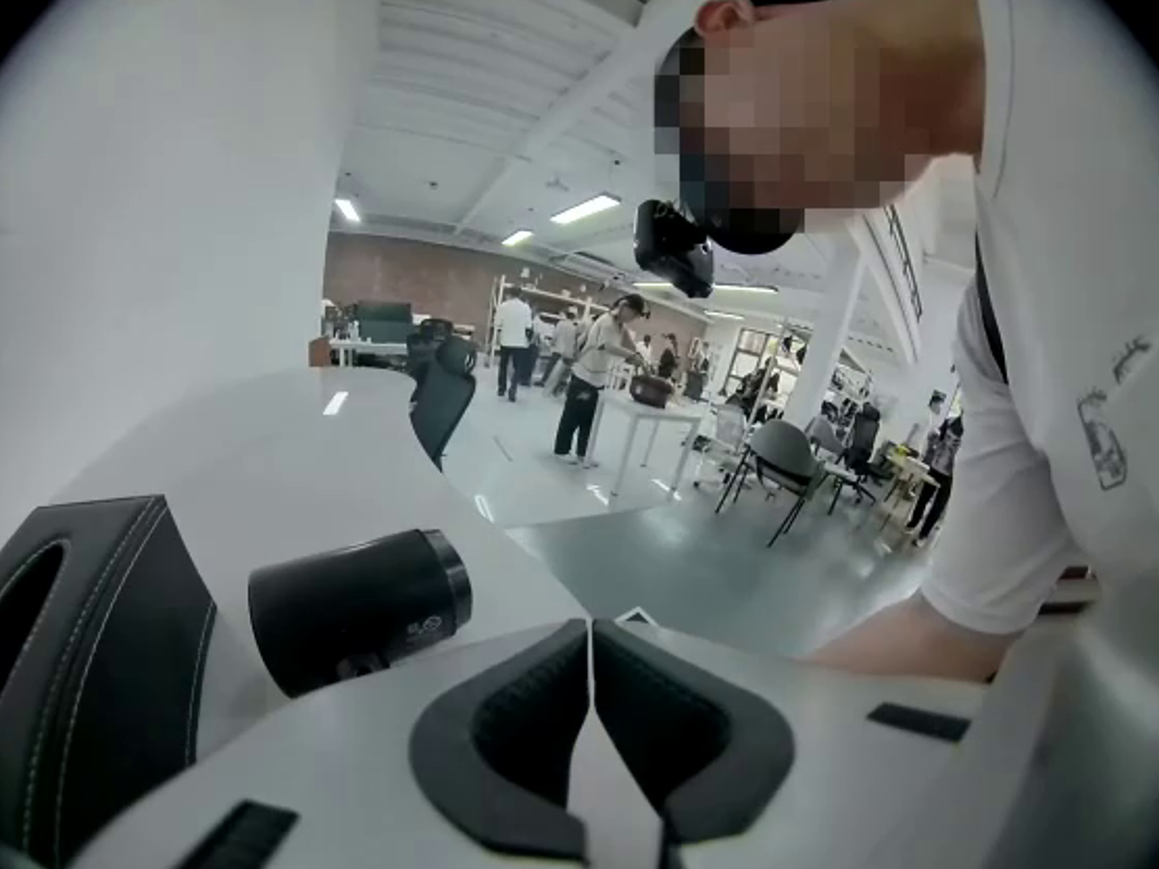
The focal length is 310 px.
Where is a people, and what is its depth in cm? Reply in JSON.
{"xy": [607, 344], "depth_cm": 247.0}
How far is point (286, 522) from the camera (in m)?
0.245
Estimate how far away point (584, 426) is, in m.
2.871
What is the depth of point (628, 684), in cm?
8.1
